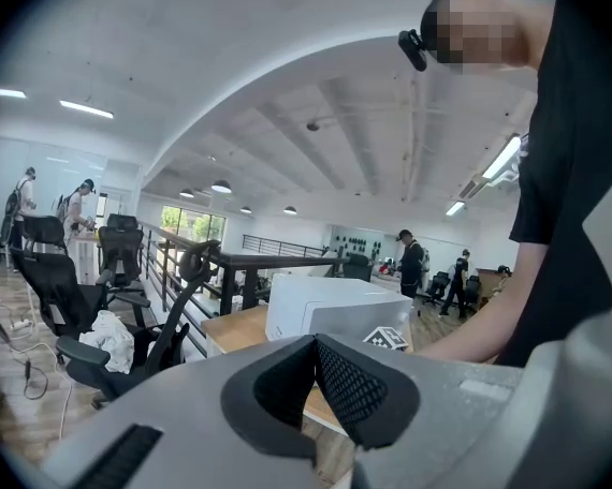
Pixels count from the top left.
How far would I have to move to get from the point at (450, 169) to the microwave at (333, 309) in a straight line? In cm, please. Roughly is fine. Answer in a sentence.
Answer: The real-world distance between the point at (450, 169) and the microwave at (333, 309) is approximately 459 centimetres.
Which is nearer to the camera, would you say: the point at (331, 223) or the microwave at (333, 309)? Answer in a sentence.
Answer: Of the point at (331, 223) and the microwave at (333, 309), the shallower in depth is the microwave at (333, 309).
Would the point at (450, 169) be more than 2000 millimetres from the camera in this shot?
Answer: yes
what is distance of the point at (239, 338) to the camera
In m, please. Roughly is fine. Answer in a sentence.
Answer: The distance between the lens and the point at (239, 338) is 0.53 metres.
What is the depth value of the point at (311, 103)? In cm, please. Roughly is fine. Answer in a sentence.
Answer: The camera is separated from the point at (311, 103) by 249 centimetres.
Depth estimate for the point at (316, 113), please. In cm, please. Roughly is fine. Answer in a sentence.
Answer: The point at (316, 113) has a depth from the camera of 273 centimetres.
